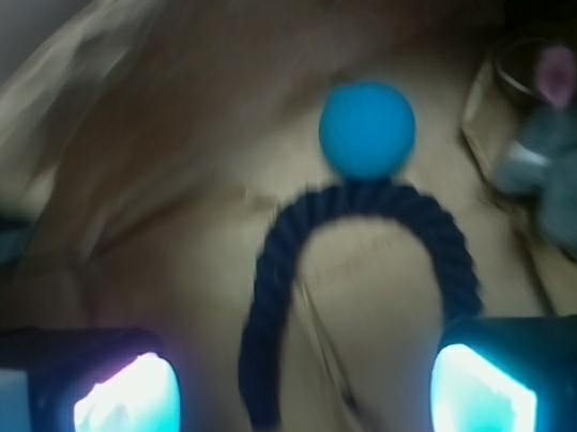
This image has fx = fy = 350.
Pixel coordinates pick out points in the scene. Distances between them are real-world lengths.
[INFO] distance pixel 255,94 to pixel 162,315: 12 centimetres
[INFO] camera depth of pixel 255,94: 16 centimetres
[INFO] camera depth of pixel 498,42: 16 centimetres
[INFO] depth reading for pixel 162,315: 17 centimetres
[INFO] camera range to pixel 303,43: 15 centimetres
